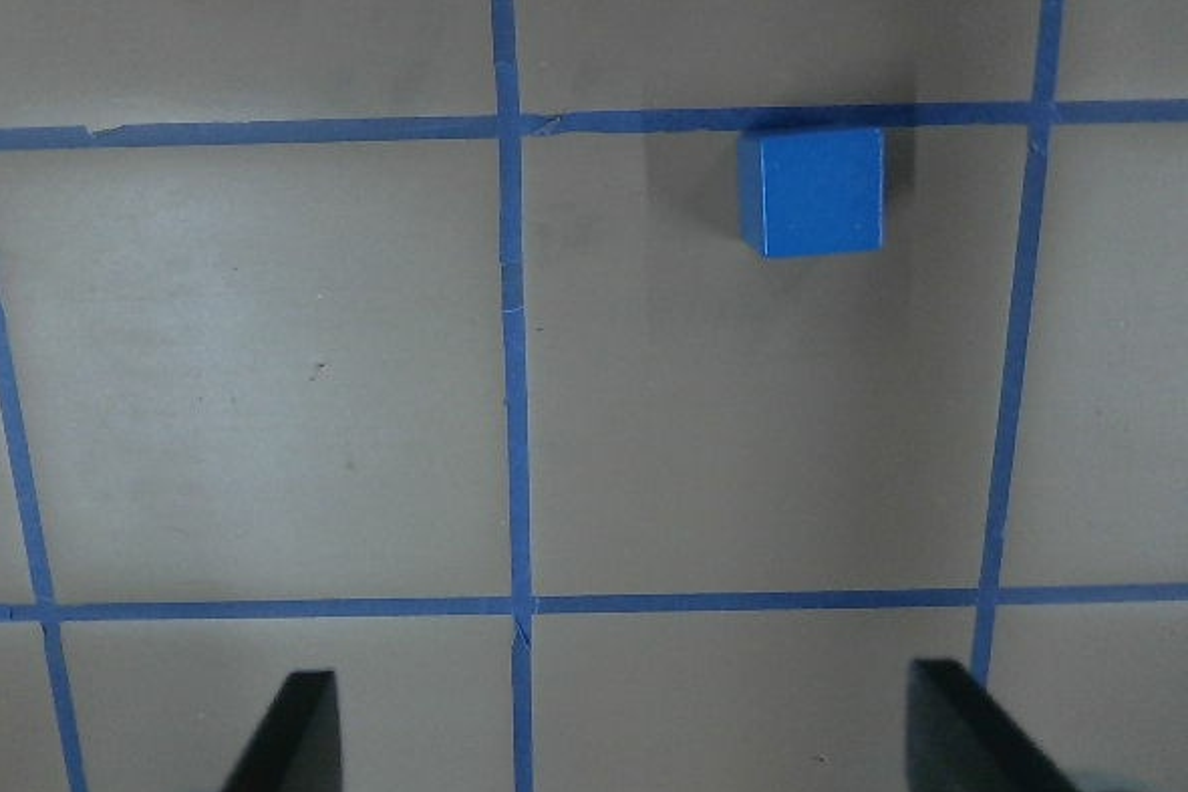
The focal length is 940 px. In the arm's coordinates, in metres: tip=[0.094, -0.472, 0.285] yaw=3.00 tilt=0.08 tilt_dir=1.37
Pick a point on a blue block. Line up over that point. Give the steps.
Blue block: pixel (810, 182)
Spot straight below the gripper: (579, 358)
Error right in the picture ~ 0.093 m
Error up in the picture ~ 0.081 m
Picture right, in the arm's axes = (cos(yaw), sin(yaw)) = (cos(3.00), sin(3.00)) = (-0.990, 0.141)
Picture up, in the arm's axes = (-sin(yaw), cos(yaw)) = (-0.141, -0.990)
Move = error right * picture right + error up * picture up = 0.093 * (-0.990, 0.141) + 0.081 * (-0.141, -0.990) = (-0.103, -0.067) m
Target = tip + move = (0.094, -0.472) + (-0.103, -0.067) = (-0.009, -0.539) m
Length of the move = sqrt((-0.103)**2 + (-0.067)**2) = 0.123 m
Lined up to begin with (within 0.02 m)? 0.123 >= 0.02, so no
